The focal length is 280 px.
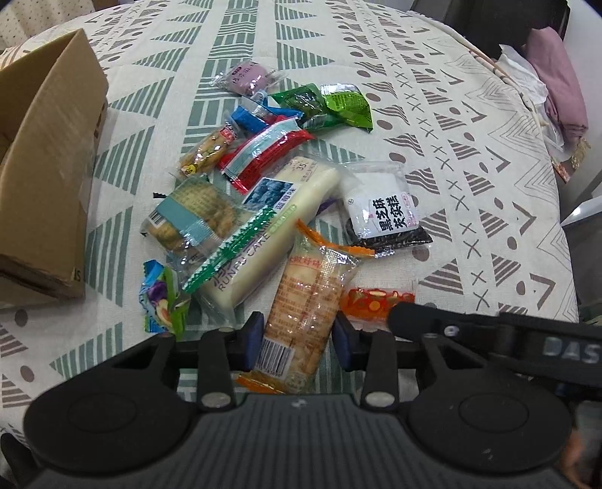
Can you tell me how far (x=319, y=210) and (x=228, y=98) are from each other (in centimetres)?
14.5

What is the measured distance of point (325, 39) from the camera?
297 millimetres

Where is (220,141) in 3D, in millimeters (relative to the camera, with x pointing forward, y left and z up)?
(180, 54, 76)

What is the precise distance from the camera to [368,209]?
17.6cm

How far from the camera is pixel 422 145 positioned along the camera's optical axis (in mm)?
244

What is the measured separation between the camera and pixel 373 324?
167 mm

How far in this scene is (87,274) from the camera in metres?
0.150

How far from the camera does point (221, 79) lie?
23.3 centimetres

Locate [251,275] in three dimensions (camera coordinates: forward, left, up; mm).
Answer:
(147, 25, -13)

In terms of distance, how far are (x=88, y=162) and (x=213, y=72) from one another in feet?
0.529

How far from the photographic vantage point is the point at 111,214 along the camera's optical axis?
0.167m

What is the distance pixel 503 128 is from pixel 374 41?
0.225m

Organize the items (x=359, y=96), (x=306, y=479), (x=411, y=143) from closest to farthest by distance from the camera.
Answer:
(x=306, y=479)
(x=359, y=96)
(x=411, y=143)

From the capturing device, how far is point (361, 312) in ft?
0.517

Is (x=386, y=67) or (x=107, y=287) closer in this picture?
(x=107, y=287)

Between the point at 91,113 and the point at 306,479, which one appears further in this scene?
the point at 91,113

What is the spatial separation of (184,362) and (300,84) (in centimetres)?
26.9

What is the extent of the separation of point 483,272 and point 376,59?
0.294 meters

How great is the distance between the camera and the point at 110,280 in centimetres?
15.3

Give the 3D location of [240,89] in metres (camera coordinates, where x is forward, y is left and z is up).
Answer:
(0.217, 0.052, 0.144)

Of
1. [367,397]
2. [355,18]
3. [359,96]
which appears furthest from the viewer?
[355,18]

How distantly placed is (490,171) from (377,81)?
0.165 metres

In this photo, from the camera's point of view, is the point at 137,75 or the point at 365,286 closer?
the point at 365,286
